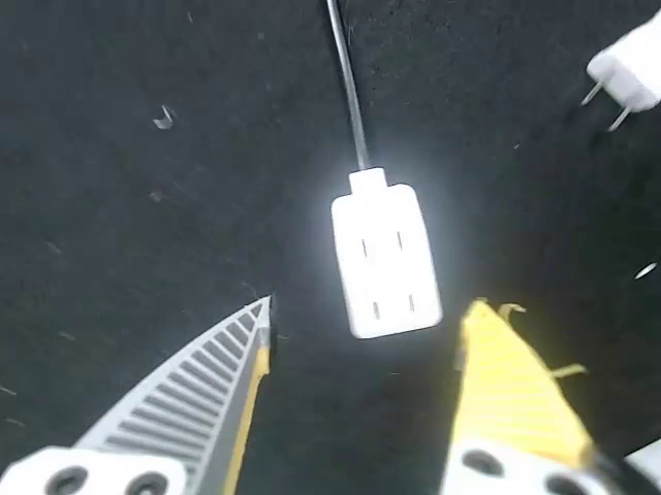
| true distance the loose two-prong plug seen at (627, 73) to the white outlet socket seen at (387, 262) | 95 mm |
| the loose two-prong plug seen at (627, 73) camera depth | 147 mm |
| the white outlet socket seen at (387, 262) camera range | 151 mm |
| range the spot at pixel (431, 141) to the spot at pixel (395, 100) | 18 mm |
